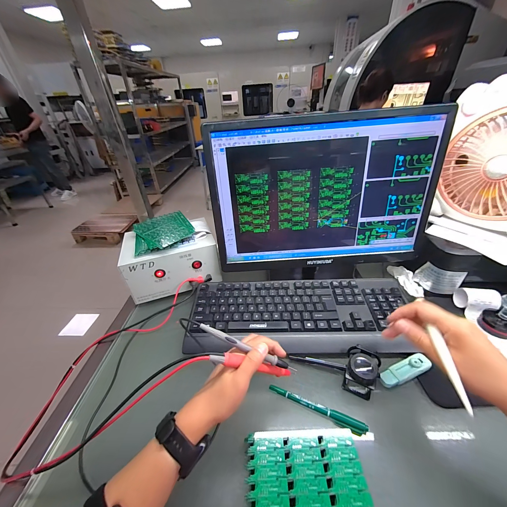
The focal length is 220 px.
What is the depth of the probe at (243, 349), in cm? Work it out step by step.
Opposite edges: (198, 326), (289, 368)
True size across the view ≈ 13.1 cm
Apparent size = sqrt((289 - 198)^2 + (368 - 326)^2) = 100 px
Depth = focal length * true size / apparent size = 220 * 13.1 / 100 = 28.8 cm
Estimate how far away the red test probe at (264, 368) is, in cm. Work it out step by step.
Opposite edges: (209, 355), (290, 371)
True size across the view ≈ 10.7 cm
Apparent size = sqrt((290 - 209)^2 + (371 - 355)^2) = 83 px
Depth = focal length * true size / apparent size = 220 * 10.7 / 83 = 28.4 cm
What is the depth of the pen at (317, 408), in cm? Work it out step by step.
Opposite edges: (271, 385), (367, 433)
True size across the view ≈ 15.6 cm
Apparent size = sqrt((367 - 271)^2 + (433 - 385)^2) = 107 px
Depth = focal length * true size / apparent size = 220 * 15.6 / 107 = 32.1 cm
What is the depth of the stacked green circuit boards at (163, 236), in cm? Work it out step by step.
Opposite edges: (135, 244), (194, 227)
True size across the view ≈ 14.6 cm
Apparent size = sqrt((194 - 135)^2 + (244 - 227)^2) = 61 px
Depth = focal length * true size / apparent size = 220 * 14.6 / 61 = 52.7 cm
